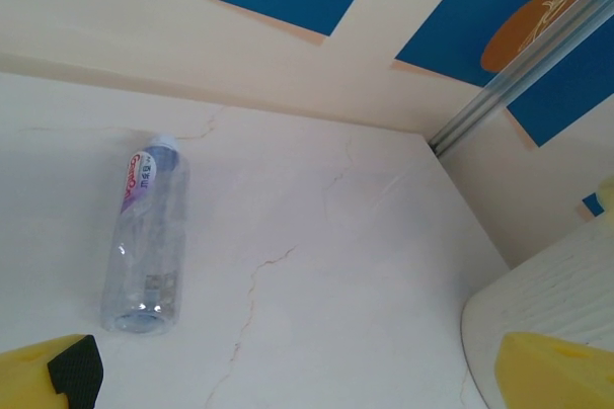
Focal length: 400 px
Query: To grab the printed label, do I steer left or right?
A) left
B) right
Result: A)
Query: Fingertips to the white cap: how far?
A) 31.3 cm
B) 62.7 cm
Result: A)
Query: Please tell me the depth of the printed label as seen from the camera.
A) 21.2 cm
B) 32.9 cm
Result: B)
